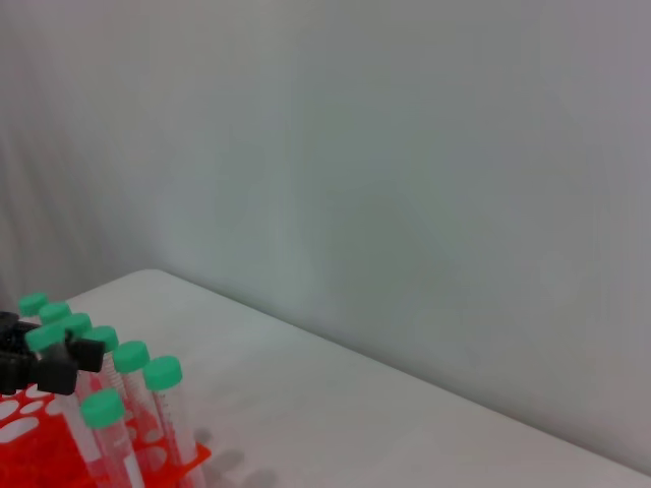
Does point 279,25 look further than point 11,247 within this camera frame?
No

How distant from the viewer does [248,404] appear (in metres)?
0.51

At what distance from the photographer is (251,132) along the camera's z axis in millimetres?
534

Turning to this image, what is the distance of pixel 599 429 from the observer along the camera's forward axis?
409mm

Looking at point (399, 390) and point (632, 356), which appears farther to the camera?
point (399, 390)

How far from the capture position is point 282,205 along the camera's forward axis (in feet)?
1.78

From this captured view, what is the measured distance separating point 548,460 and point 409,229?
18.3 centimetres

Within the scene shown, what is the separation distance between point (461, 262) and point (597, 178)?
11.4 centimetres

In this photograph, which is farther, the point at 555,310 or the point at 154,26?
the point at 154,26

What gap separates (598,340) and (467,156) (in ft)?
0.46

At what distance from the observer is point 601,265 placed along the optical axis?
36.5 centimetres

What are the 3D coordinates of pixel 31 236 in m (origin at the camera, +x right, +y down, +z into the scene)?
(-0.497, -0.015, 1.025)

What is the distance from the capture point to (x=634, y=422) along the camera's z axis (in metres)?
0.39

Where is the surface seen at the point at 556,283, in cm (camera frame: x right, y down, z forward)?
(14.1, 2.4, 38.9)

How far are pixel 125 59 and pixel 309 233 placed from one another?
0.28 meters

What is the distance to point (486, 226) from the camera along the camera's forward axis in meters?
0.41

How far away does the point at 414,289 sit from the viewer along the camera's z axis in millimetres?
472
